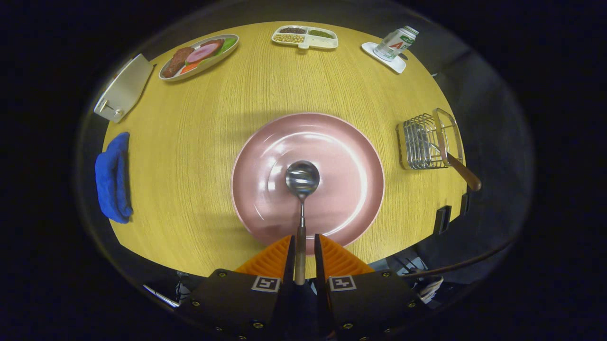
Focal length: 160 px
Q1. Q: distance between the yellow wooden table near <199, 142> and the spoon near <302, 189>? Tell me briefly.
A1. Around 163 mm, point to point.

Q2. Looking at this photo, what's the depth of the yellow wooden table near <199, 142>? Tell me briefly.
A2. About 177 mm.

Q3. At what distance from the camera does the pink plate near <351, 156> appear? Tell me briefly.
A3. Its depth is about 211 mm.

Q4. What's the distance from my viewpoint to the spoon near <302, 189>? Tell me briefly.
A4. Estimated at 184 mm.

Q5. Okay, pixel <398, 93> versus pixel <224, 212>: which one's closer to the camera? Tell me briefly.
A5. The closer one is pixel <224, 212>.

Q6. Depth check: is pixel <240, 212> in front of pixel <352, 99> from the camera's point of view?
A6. yep

